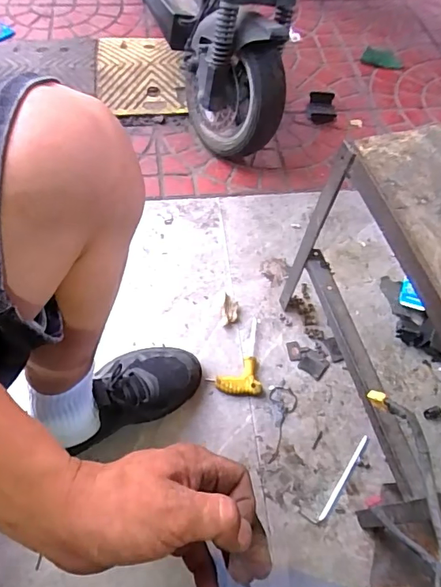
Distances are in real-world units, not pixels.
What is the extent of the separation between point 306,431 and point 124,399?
285 mm

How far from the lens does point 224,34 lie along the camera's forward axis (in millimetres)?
791

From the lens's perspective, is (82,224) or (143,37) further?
(143,37)

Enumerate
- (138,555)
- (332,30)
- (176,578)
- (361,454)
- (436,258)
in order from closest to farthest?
(138,555) → (436,258) → (176,578) → (361,454) → (332,30)

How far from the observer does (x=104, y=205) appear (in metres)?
0.31

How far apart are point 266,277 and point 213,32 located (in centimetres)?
44.0

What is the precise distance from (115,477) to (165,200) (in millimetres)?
661

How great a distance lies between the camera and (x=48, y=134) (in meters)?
0.27

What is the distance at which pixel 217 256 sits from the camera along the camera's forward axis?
2.704ft

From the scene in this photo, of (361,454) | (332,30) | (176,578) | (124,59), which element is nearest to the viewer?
(176,578)

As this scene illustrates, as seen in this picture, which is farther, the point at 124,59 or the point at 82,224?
the point at 124,59

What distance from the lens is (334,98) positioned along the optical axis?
1070 mm

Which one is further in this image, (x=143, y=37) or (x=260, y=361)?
(x=143, y=37)

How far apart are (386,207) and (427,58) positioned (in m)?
1.01

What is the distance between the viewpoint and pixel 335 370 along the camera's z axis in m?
0.75

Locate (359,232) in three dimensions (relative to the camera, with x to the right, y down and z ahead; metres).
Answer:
(0.262, -0.115, 0.886)

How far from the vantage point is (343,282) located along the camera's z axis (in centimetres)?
82.1

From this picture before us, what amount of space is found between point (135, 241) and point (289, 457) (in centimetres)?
44.3

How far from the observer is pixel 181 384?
0.68 meters

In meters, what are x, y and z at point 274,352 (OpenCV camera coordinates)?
(0.088, 0.096, 0.753)

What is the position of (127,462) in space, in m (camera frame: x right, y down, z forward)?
(-0.058, 0.106, 0.283)

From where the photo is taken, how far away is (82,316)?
382 mm

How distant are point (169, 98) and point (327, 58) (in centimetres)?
44.5
